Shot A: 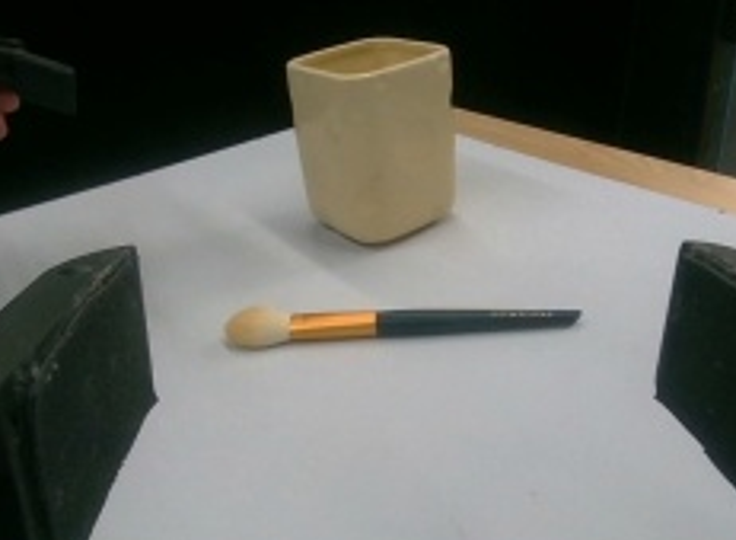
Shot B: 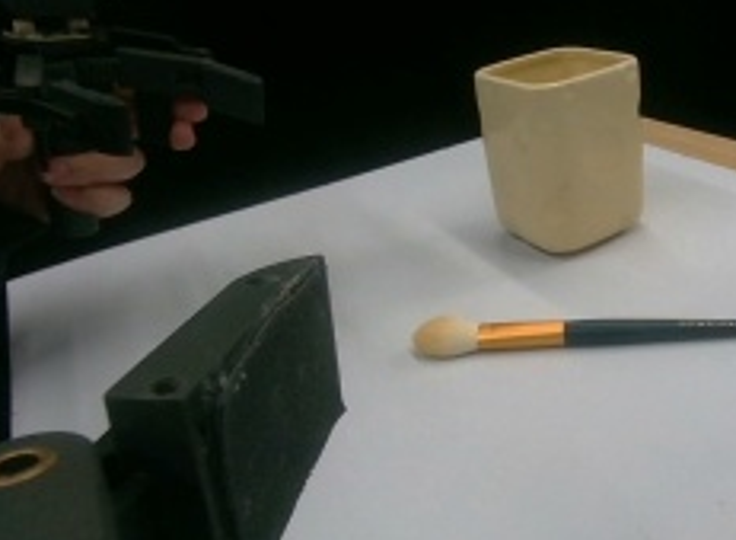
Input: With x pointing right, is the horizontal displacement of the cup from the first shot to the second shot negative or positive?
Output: Positive.
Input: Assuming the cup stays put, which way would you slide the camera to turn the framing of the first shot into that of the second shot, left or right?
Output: Left.
